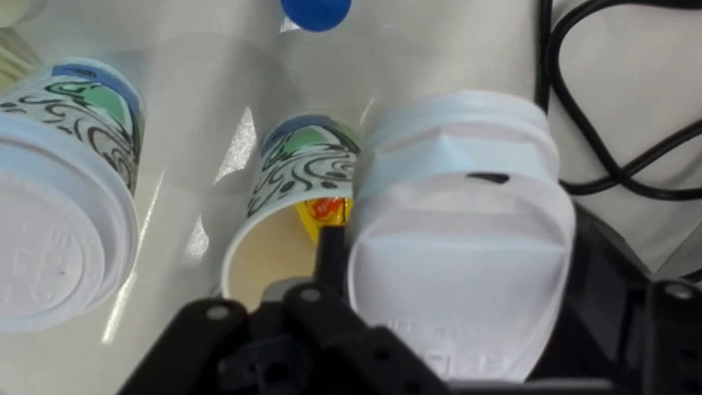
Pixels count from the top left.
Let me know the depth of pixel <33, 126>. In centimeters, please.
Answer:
I'd say 19.7 cm.
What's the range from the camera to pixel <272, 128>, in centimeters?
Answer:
The depth is 32.8 cm.
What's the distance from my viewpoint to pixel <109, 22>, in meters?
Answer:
0.286 m or so.
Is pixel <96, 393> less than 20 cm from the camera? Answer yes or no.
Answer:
no
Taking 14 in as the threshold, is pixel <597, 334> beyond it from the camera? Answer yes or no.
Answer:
no
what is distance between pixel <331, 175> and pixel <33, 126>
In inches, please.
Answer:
I get 4.3 in.
